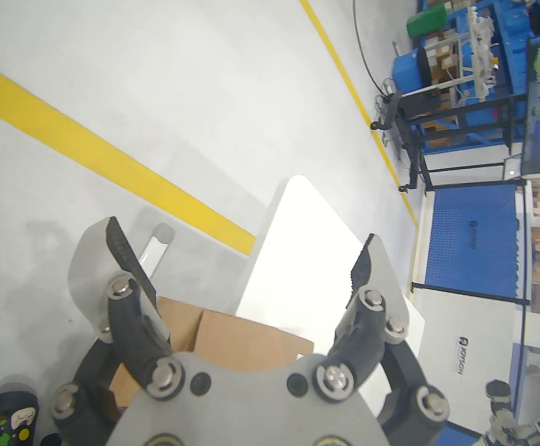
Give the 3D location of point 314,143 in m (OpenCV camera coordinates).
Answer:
(0.271, -0.486, 1.420)

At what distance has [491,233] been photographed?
289.8cm

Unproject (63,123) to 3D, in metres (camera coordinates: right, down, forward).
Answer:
(-0.563, -0.273, 0.552)

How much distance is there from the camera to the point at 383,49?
2.367m

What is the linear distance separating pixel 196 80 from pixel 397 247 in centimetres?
266.4

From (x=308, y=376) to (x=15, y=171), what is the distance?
0.789 metres

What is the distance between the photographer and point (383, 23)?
239.6 centimetres

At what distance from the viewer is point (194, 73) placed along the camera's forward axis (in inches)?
32.84

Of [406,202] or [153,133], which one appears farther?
[406,202]

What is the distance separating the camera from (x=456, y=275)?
115.95 inches

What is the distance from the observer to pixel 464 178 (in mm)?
3254

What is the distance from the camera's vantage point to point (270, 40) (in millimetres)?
1129

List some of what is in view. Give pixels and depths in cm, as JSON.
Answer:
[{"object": "carton", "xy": [240, 337], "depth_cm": 22.4}]

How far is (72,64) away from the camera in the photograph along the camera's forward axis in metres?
0.559

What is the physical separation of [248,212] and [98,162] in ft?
1.976

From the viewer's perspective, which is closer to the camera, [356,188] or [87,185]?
[87,185]

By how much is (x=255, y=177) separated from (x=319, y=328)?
83.3 centimetres

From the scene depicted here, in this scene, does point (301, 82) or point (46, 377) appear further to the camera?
point (301, 82)
